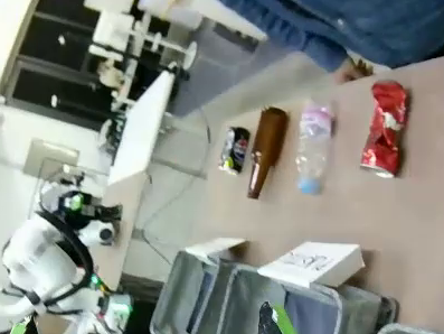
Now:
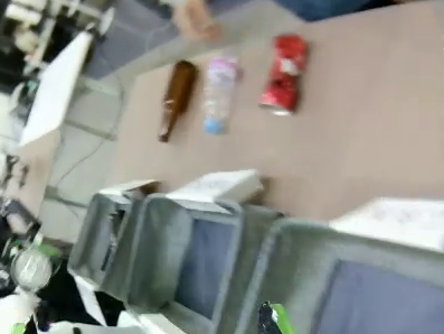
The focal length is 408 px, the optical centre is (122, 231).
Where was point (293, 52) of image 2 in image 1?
[394, 102]
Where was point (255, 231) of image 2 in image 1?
[356, 327]
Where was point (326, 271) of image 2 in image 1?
out of view
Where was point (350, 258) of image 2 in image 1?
out of view
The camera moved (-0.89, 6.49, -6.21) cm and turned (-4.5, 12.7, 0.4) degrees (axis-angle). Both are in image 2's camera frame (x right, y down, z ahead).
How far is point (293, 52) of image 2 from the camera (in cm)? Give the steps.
Match in image 1: (394, 102)
Lens distortion: too large to triangulate
Depth: about 51.1 cm
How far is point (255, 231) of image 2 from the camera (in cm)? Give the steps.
Match in image 1: (356, 327)
Lens distortion: too large to triangulate
Depth: about 47.9 cm
